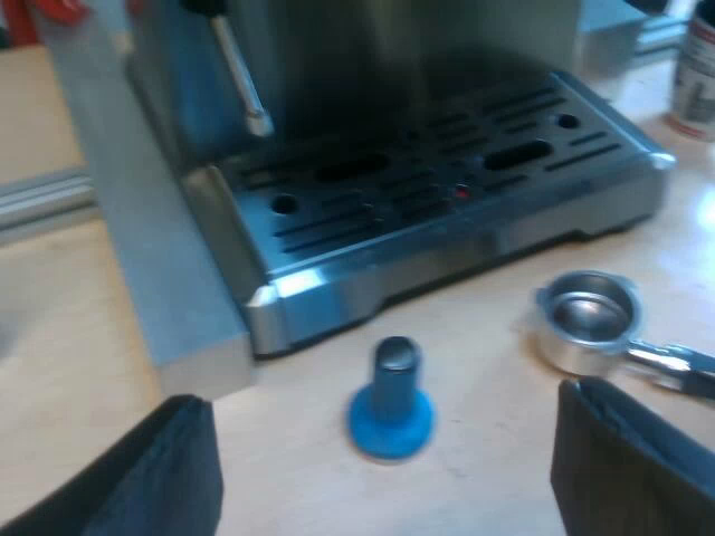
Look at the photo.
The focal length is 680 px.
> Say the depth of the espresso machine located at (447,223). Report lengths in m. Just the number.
0.422
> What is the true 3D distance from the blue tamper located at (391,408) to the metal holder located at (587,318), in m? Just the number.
0.144
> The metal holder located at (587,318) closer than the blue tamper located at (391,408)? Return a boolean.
False
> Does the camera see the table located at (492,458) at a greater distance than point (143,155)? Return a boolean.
False
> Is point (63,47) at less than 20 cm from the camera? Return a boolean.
False
